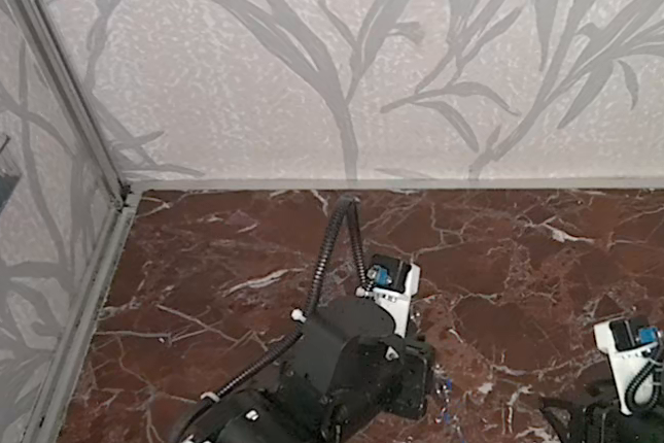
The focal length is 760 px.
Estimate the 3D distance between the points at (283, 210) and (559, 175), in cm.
46.1
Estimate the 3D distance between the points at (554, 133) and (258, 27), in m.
0.481
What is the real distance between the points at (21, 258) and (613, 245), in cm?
84.6
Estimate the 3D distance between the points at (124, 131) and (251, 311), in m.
0.375
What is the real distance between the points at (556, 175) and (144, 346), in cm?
69.5
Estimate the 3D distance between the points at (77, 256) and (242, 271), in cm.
27.8
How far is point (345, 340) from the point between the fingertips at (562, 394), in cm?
35.3
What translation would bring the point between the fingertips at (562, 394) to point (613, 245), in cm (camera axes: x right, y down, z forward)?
13.0, -16.6, 33.7
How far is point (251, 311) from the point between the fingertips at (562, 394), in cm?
48.5
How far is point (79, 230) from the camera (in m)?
1.193
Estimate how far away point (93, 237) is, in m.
1.234
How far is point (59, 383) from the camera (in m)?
1.052
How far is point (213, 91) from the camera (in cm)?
114.9
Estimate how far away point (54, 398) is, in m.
1.032
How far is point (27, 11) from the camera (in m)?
0.997
